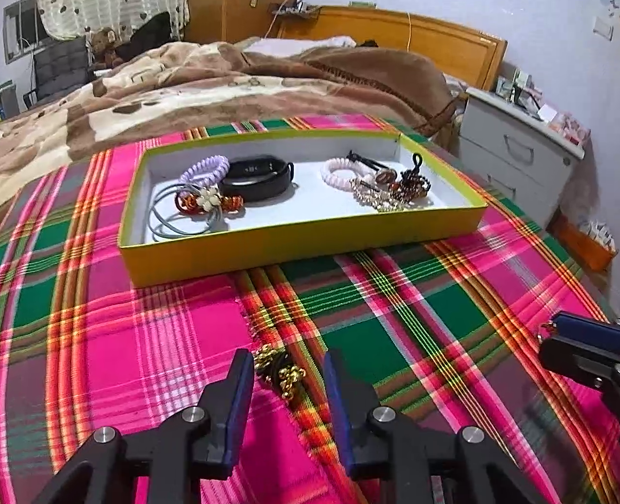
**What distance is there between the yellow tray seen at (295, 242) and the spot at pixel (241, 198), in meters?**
0.070 meters

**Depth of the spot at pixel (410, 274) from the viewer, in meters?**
0.199 meters

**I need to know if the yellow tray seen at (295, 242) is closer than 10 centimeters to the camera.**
Nope

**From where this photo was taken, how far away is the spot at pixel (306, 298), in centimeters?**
17.4 centimeters

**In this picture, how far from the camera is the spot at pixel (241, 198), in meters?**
0.224 meters

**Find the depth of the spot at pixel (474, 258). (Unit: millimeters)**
222 millimeters

